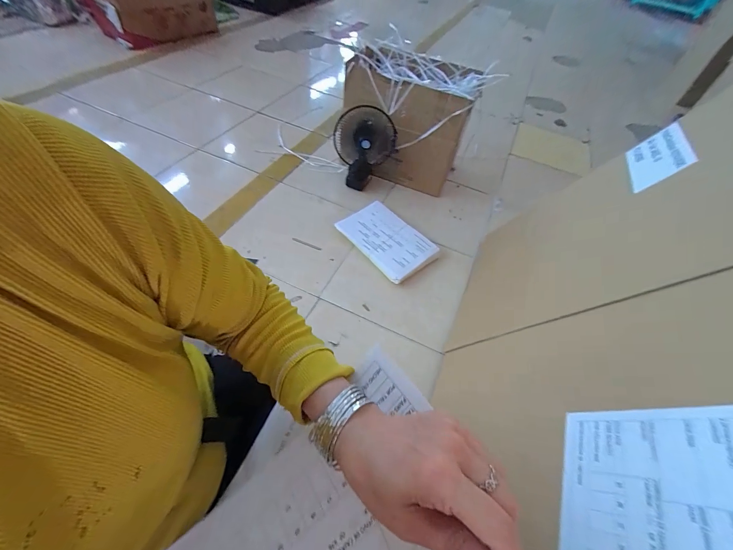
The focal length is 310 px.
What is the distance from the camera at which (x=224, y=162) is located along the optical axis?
129.3cm

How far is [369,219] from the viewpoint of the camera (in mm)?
1120

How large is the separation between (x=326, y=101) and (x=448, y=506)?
202.2 cm

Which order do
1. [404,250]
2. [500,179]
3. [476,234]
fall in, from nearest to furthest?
[404,250] < [476,234] < [500,179]

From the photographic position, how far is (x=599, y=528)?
335 mm

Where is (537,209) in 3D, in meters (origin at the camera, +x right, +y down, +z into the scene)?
(0.552, -0.212, 1.000)

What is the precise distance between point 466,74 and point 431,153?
298mm

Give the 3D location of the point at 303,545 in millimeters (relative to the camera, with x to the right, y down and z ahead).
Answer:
(-53, 230, 264)

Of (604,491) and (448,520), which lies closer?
(448,520)

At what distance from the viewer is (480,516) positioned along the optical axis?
0.157 metres

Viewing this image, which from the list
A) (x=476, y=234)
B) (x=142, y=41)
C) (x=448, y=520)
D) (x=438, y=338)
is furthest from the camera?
(x=142, y=41)

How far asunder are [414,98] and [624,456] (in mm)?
1055

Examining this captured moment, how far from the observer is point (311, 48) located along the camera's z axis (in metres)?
2.252

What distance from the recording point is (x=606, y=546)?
12.69 inches

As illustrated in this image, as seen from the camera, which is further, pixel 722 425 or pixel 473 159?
pixel 473 159

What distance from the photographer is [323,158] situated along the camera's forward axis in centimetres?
133.0

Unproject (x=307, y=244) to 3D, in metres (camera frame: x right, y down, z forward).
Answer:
(-0.199, -0.105, 1.055)

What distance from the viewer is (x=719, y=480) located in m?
0.290

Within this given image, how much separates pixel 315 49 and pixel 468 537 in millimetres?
2755

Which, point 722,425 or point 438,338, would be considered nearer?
point 722,425

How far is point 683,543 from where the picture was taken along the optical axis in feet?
0.926

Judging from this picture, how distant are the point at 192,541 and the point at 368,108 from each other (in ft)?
3.721

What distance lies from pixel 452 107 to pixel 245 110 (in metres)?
1.241
